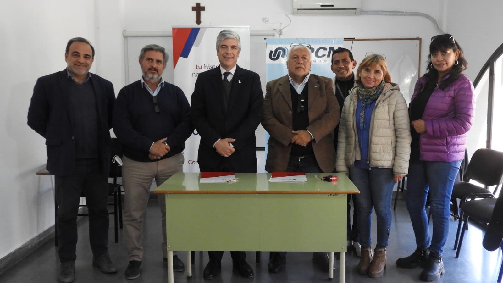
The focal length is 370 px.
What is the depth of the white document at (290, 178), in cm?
248.4
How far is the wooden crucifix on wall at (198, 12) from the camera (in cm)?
503.1
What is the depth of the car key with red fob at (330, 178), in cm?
244.1
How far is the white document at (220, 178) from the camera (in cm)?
248.8
